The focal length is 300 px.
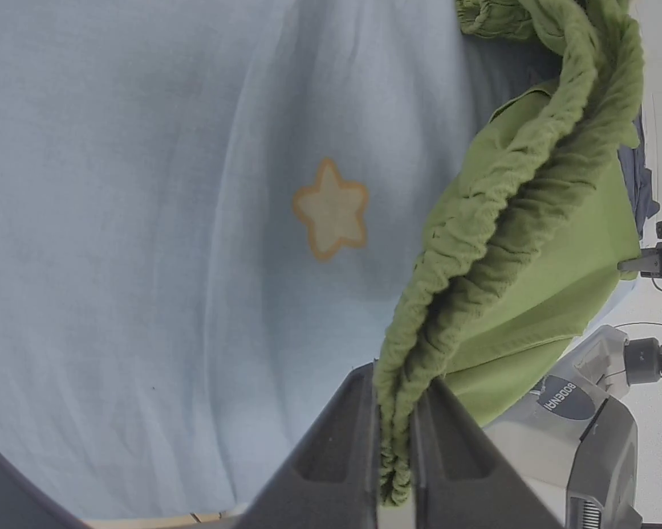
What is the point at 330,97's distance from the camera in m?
0.108

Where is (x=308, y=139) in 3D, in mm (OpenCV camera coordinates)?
(-10, -47, 107)

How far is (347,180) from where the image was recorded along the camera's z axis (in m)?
0.118

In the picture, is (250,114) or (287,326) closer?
(250,114)

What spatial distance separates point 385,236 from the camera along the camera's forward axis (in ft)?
0.430

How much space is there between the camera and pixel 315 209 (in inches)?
4.47

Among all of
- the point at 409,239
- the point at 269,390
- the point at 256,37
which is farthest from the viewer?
the point at 409,239

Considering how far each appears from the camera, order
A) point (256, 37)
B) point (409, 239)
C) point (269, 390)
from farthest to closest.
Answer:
point (409, 239)
point (269, 390)
point (256, 37)

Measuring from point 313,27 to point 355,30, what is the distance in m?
0.022

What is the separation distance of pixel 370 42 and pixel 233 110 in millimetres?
73

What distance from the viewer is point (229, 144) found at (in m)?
0.093

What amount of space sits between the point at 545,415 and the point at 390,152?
0.889ft

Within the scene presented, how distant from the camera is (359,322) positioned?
13.1cm

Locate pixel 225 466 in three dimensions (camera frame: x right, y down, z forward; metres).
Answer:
(-0.045, 0.082, 0.110)

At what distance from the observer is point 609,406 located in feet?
0.716

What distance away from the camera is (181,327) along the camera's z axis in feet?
0.318

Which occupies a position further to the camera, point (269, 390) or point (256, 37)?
point (269, 390)

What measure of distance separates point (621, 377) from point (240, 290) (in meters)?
0.614

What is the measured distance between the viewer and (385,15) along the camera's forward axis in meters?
0.111

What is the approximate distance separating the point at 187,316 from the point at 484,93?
0.651 feet

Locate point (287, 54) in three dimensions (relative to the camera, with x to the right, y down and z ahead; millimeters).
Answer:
(-19, -77, 95)
